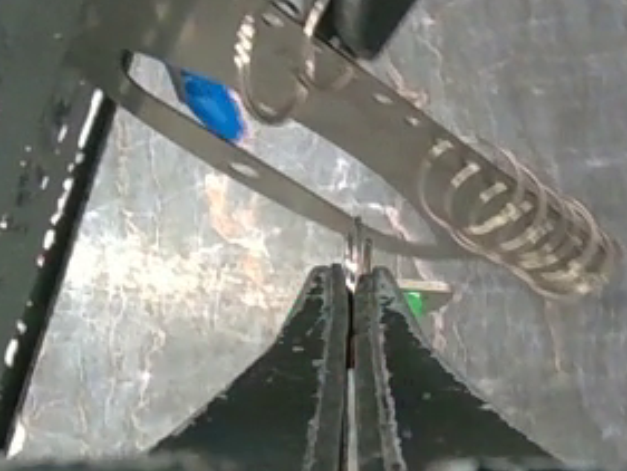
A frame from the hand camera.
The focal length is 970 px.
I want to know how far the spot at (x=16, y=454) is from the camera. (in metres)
0.321 m.

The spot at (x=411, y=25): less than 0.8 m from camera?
Yes.

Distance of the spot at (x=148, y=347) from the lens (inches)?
13.1 in.

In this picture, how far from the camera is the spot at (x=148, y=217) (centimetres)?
34.8 cm.

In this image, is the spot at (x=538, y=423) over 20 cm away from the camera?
Yes.

